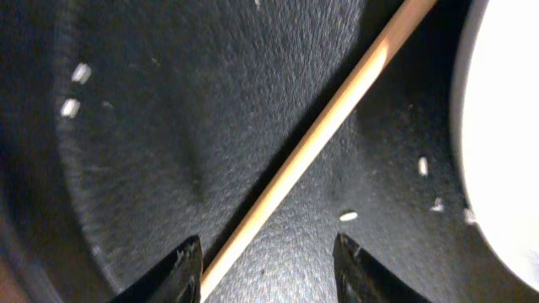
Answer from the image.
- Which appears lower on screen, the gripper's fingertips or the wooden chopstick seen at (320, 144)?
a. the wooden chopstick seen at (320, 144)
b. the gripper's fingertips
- b. the gripper's fingertips
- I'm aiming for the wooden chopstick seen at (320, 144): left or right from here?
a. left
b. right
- b. right
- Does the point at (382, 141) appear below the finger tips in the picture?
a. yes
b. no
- b. no
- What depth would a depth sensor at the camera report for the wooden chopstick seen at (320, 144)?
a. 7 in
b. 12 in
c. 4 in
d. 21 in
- c. 4 in
